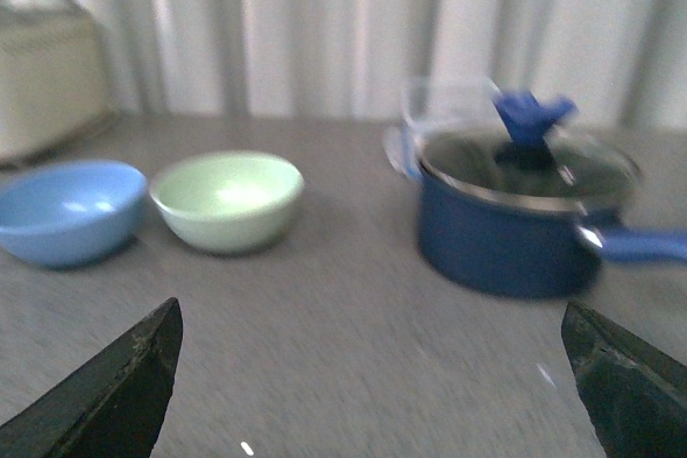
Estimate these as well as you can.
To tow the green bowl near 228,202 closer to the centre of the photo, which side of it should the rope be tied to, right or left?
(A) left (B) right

(B)

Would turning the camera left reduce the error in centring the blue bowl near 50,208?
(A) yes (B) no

(A)

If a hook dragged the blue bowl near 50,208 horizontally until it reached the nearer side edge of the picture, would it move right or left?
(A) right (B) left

(B)

